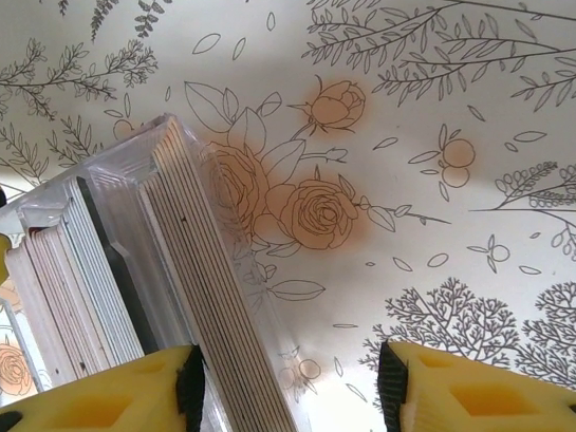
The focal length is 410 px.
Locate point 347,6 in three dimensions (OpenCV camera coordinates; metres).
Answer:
(0.021, -0.073, 0.141)

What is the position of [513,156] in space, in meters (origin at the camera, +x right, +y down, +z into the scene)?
(0.074, -0.020, 0.135)

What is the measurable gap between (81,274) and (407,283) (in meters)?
0.106

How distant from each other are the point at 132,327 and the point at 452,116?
0.118 m

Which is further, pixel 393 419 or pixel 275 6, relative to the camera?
pixel 275 6

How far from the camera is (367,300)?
15.4cm

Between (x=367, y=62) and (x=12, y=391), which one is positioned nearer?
(x=367, y=62)

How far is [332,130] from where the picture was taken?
0.148 metres

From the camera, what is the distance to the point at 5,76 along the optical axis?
0.180m

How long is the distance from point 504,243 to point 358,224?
0.049 metres

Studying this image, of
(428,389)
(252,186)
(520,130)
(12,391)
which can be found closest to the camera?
(428,389)

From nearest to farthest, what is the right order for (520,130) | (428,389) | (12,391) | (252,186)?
(428,389) → (520,130) → (252,186) → (12,391)

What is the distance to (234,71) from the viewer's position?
0.154 m

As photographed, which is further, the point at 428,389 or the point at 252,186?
the point at 252,186

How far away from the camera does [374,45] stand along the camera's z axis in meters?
0.141

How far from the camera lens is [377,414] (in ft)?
0.523

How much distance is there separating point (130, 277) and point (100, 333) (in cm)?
1.8

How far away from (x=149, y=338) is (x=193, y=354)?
0.087ft

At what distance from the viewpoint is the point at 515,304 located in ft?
0.464

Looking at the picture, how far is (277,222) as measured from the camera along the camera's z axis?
15.8 centimetres

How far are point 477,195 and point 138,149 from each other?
0.109 m

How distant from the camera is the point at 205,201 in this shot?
0.097m

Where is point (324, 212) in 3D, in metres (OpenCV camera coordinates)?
(0.014, -0.001, 0.153)
